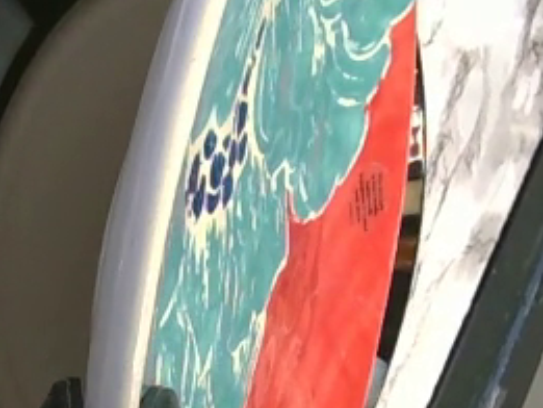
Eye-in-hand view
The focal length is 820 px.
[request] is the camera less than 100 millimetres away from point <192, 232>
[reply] nope
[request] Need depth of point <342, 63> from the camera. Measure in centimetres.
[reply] approximately 23.4 centimetres
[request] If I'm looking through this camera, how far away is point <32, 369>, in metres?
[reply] approximately 0.174 metres
